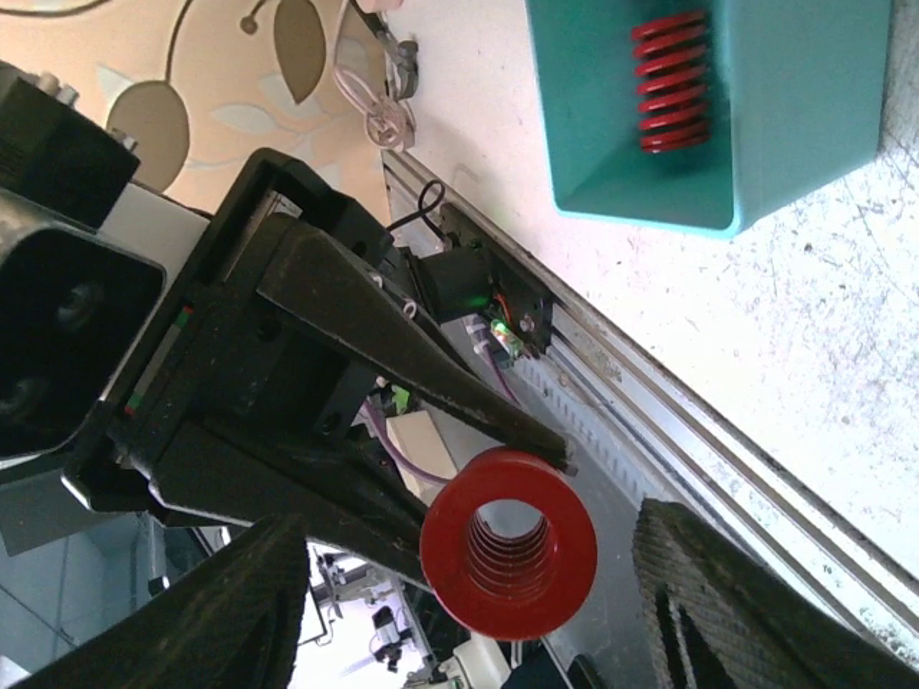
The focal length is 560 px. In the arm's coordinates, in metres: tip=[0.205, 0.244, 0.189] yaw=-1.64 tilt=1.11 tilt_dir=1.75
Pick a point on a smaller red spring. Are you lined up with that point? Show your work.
Smaller red spring: pixel (671, 50)
Where the gripper would land, going straight down: (555, 491)
Error right in the image ≈ -0.143 m (measured in the arm's xy plane; from this camera angle, the point appears right of the landing spot)
Error up in the image ≈ 0.031 m
Image right, in the arm's axes = (cos(yaw), sin(yaw)) = (cos(-1.64), sin(-1.64)) = (-0.069, -0.998)
Image up, in the arm's axes = (-sin(yaw), cos(yaw)) = (0.998, -0.069)
Move = error right × image right + error up × image up = -0.143 × (-0.069, -0.998) + 0.031 × (0.998, -0.069) = (0.041, 0.141) m
Target = tip + move = (0.205, 0.244) + (0.041, 0.141) = (0.246, 0.385) m
Length of the move = √(0.041² + 0.141²) = 0.147 m
Lined up (within 0.02 m)? 0.147 ≥ 0.02, so no
